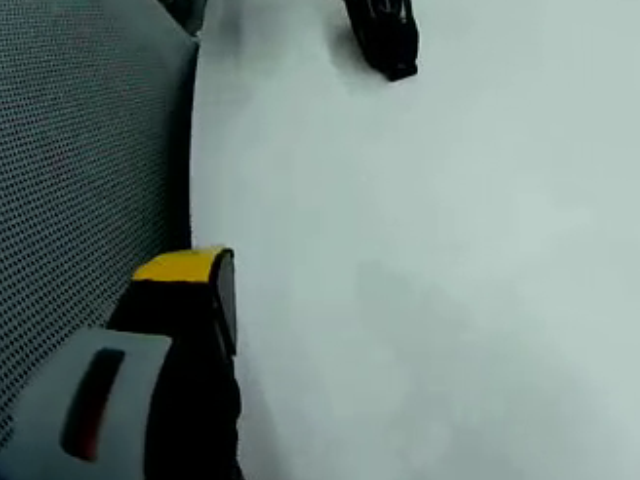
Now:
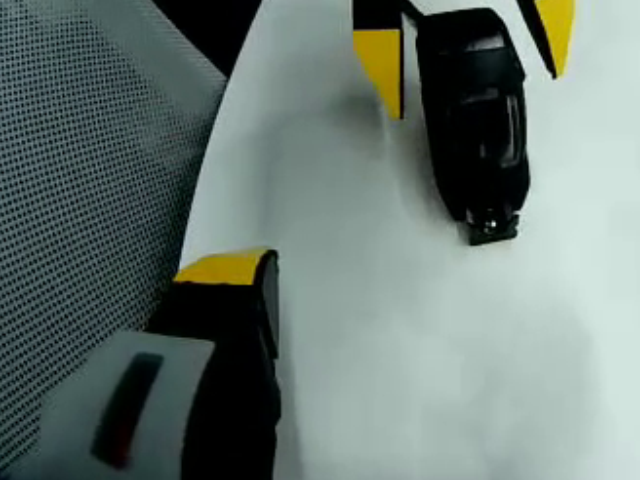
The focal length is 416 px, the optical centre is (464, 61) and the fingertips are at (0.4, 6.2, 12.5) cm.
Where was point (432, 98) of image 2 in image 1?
out of view
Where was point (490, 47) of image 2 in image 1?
out of view
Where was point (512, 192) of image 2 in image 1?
[409, 42]
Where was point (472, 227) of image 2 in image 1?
[388, 70]
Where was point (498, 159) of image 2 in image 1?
[397, 15]
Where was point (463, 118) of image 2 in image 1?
out of view
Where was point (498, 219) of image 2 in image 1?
[405, 63]
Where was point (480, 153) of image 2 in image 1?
[386, 7]
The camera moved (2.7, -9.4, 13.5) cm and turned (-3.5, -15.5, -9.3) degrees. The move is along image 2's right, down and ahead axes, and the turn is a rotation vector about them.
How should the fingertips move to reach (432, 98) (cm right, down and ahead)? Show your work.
In image 1: out of view, so can't triangulate
Depth ≈ 17.1 cm
Right of the camera = (x - centre x) * depth / focal length = (432 - 464) * 17.1 / 416 = -1.3 cm
Down from the camera = (y - centre y) * depth / focal length = (98 - 61) * 17.1 / 416 = 1.5 cm
Offset = (right, down, depth) - fingertips = (-1.3, 1.5, 17.1) - (0.4, 6.2, 12.5) = (-1.7, -4.7, 4.6) cm
Between the fingers? no
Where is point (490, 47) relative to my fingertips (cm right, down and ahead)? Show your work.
In image 1: out of view, so can't triangulate
Depth ≈ 17.1 cm
Right of the camera = (x - centre x) * depth / focal length = (490 - 464) * 17.1 / 416 = 1.1 cm
Down from the camera = (y - centre y) * depth / focal length = (47 - 61) * 17.1 / 416 = -0.6 cm
Offset = (right, down, depth) - fingertips = (1.1, -0.6, 17.1) - (0.4, 6.2, 12.5) = (0.7, -6.8, 4.6) cm
Between the fingers? no
